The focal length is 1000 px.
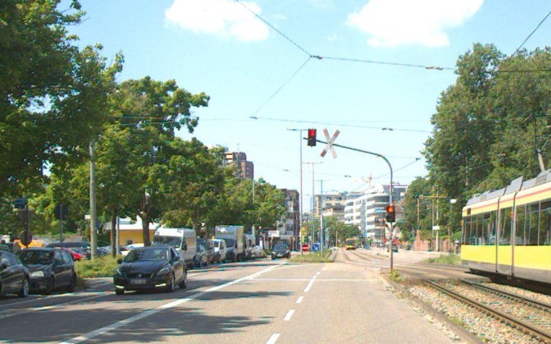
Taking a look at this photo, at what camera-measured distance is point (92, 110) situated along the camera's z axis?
121 ft

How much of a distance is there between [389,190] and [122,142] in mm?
17123

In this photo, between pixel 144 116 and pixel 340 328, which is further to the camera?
pixel 144 116

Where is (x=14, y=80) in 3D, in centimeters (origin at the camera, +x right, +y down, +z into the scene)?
(-758, -252, 3026)

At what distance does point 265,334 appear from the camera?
16.6m

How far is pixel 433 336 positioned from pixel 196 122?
52773 millimetres

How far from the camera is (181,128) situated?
69002 mm

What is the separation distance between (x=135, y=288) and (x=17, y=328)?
1291 cm

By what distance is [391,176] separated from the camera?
4567cm

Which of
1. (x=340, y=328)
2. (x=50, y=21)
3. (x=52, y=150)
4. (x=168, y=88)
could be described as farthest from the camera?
(x=168, y=88)

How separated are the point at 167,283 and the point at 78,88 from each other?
874 centimetres

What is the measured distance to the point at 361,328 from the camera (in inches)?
694

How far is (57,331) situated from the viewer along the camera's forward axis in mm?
17531

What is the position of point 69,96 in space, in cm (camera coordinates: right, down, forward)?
(-777, -271, 3919)

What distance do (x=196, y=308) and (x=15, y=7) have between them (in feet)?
33.4

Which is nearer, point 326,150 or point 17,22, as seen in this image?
point 17,22

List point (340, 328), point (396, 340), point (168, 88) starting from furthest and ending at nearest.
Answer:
1. point (168, 88)
2. point (340, 328)
3. point (396, 340)

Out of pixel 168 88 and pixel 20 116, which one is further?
pixel 168 88

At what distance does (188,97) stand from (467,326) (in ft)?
166

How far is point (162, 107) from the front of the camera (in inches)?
2661

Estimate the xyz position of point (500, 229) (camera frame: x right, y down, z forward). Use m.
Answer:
(8.27, 1.99, 36.45)

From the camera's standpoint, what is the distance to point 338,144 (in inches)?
1791

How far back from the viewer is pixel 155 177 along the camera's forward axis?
65.5 meters
